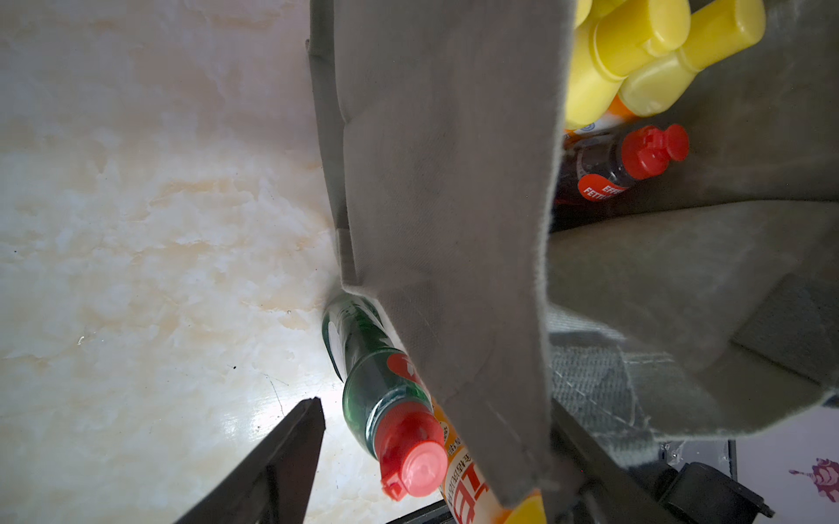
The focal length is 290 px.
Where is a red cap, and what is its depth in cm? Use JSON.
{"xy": [409, 433], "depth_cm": 12.3}
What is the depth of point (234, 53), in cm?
26.3
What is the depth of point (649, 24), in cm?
11.7
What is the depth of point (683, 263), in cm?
16.1
